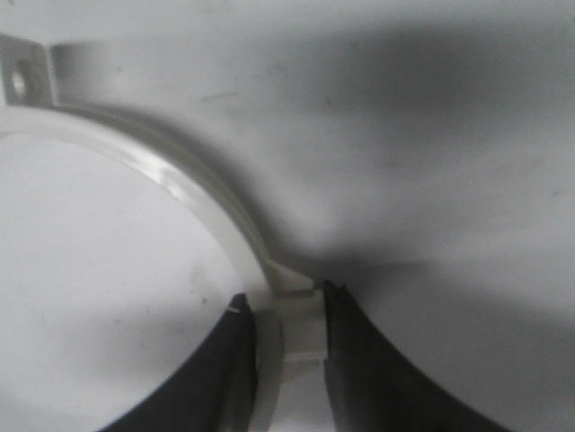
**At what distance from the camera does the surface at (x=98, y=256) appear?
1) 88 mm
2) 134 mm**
2

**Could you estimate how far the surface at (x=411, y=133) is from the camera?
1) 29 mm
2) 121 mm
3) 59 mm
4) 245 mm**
2

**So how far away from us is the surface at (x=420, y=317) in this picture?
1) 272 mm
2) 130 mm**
2

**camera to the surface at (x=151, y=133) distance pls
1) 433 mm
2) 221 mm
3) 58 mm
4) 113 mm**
4

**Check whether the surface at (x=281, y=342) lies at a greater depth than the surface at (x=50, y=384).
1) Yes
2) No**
2

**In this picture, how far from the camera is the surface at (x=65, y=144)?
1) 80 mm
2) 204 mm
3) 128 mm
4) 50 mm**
3

